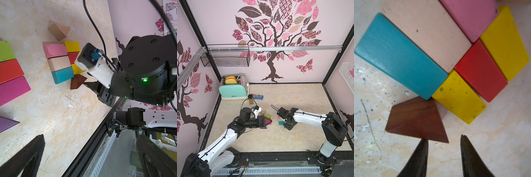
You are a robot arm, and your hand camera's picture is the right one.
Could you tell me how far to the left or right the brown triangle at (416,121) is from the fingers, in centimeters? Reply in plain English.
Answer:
Something like 2.2 cm to the left.
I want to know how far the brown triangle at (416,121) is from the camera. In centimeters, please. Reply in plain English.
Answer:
Around 7.9 cm.
